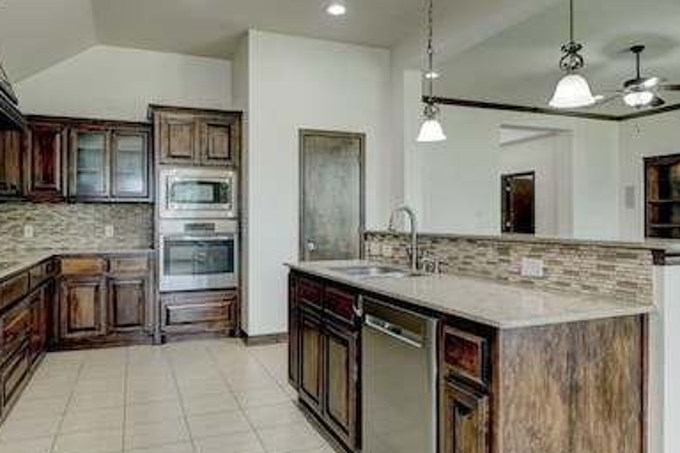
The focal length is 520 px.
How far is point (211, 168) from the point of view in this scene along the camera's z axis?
202 inches

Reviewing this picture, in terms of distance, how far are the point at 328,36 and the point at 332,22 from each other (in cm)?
37

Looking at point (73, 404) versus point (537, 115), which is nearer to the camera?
point (73, 404)

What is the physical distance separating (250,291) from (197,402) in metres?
1.66

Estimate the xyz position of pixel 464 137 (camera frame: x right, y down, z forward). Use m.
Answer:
(1.80, -1.29, 7.59)

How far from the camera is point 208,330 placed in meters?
5.16

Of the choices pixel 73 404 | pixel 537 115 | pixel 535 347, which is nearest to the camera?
pixel 535 347

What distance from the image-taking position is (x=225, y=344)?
505 cm

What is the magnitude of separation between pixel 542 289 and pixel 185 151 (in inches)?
151

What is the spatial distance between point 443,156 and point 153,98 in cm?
390

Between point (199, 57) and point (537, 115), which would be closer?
point (199, 57)

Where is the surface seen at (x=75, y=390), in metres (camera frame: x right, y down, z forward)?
(-1.89, 1.17, 3.69)

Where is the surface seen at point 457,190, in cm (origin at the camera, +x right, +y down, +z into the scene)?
(166, -51, 741)

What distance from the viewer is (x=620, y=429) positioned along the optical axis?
1.77 meters

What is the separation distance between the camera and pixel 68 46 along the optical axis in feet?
16.5

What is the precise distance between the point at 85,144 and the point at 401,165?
307 centimetres

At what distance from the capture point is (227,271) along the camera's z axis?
5172 mm

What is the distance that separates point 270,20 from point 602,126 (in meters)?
6.41

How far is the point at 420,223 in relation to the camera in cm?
655

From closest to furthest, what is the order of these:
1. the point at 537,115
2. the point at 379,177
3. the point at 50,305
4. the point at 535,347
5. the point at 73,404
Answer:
the point at 535,347 < the point at 73,404 < the point at 50,305 < the point at 379,177 < the point at 537,115

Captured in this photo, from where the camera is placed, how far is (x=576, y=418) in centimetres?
169

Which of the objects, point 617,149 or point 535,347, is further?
point 617,149

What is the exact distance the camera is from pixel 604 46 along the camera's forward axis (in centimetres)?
554
